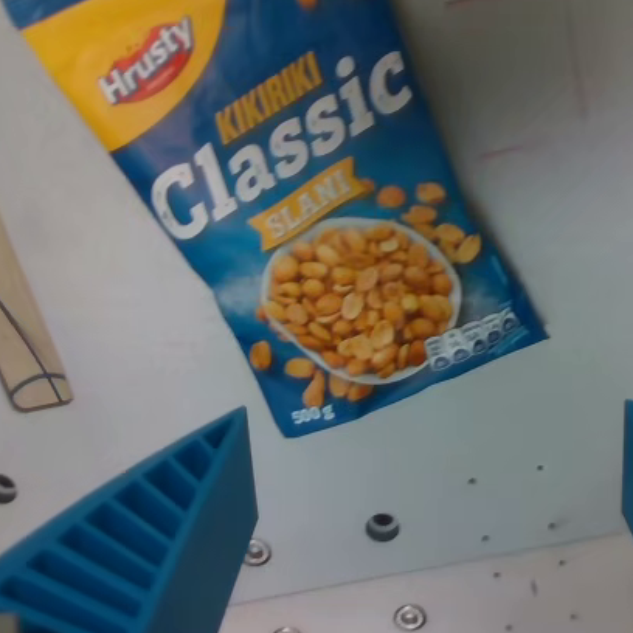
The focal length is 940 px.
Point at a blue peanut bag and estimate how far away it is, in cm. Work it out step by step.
Pixel: (256, 104)
Edges: (153, 212), (419, 89)
Size in pixels = √((419 − 153)² + (212 − 89)²) = 293 px
True size ≈ 12.3 cm
Depth = focal length × true size ÷ size in pixels = 940 × 12.3 ÷ 293 = 39.5 cm
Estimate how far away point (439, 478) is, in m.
0.49
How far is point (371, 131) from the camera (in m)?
0.37
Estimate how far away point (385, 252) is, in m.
0.40
